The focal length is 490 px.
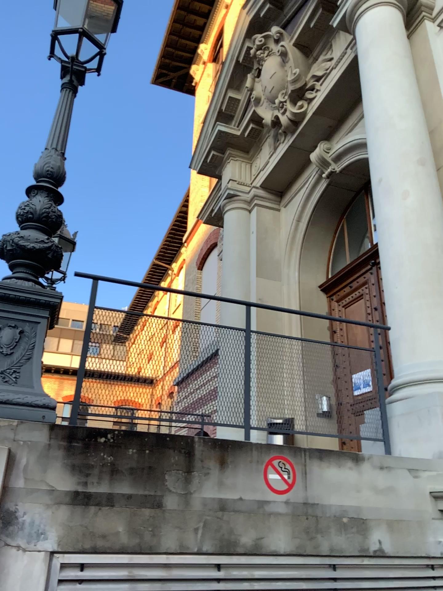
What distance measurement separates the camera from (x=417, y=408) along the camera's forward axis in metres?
3.52

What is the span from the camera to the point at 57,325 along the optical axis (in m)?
2.81

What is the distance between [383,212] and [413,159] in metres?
0.53

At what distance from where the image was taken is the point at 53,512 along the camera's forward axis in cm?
220

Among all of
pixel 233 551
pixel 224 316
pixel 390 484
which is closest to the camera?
pixel 233 551

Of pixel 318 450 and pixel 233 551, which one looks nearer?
pixel 233 551

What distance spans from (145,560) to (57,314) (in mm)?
1382

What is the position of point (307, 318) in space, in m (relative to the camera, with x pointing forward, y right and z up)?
(3.56, 0.63, -0.21)

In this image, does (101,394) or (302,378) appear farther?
(302,378)

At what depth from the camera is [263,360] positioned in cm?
335

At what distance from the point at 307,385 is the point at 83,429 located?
1628 mm

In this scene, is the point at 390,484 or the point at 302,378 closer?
the point at 390,484

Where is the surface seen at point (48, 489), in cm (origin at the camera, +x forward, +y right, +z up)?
(223, -79, -91)

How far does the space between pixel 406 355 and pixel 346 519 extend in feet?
5.12

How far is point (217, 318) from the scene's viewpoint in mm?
3355

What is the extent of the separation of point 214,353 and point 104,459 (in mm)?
1119

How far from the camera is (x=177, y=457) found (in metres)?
2.50

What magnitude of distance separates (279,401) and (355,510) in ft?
2.69

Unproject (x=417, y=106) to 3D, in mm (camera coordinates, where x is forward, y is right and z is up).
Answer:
(4680, 1891, 1757)

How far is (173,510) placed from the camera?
240 cm

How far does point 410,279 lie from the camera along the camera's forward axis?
3967 mm

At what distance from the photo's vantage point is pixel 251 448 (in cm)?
266

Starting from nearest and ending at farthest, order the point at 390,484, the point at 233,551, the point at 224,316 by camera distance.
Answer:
the point at 233,551, the point at 390,484, the point at 224,316
